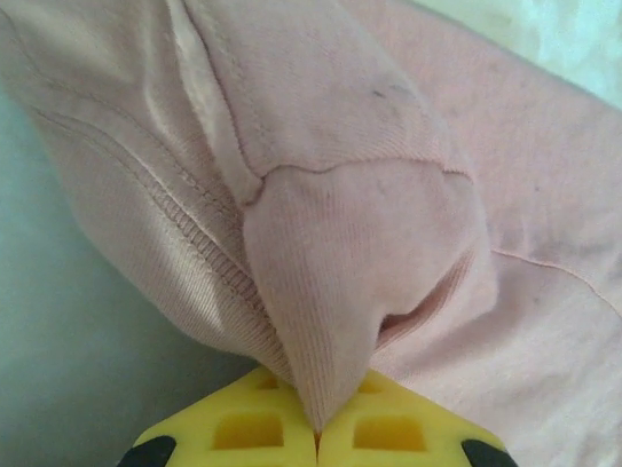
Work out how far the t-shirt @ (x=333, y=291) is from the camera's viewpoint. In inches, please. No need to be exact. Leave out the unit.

3

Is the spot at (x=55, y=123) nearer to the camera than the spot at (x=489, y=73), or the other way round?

spot at (x=55, y=123)

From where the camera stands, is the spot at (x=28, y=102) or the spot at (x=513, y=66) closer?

spot at (x=28, y=102)

